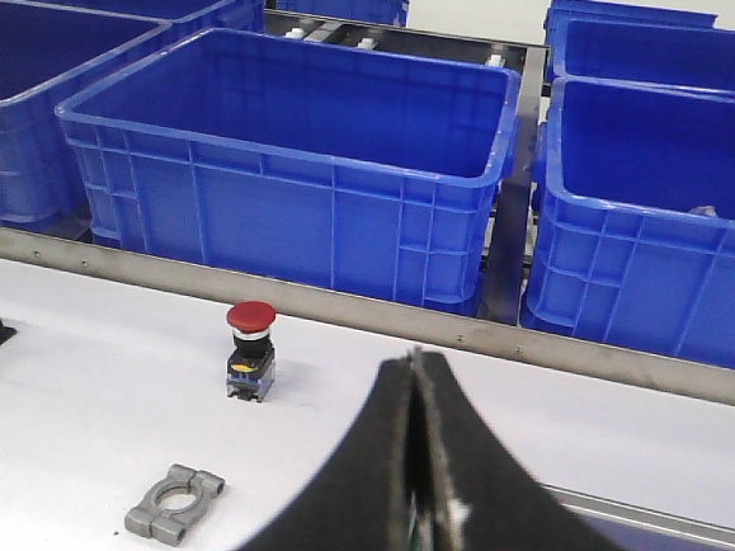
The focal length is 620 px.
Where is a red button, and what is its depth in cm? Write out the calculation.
Pixel: (249, 316)
Opposite edges: (227, 317), (274, 317)
Size in pixels = 274 - 227 = 47 px
Actual size: about 3.6 cm
Depth = focal length * actual size / size in pixels = 620 * 3.6 / 47 = 47.5 cm
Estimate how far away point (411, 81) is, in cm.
80.7
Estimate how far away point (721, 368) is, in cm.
56.0
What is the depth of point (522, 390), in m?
0.560
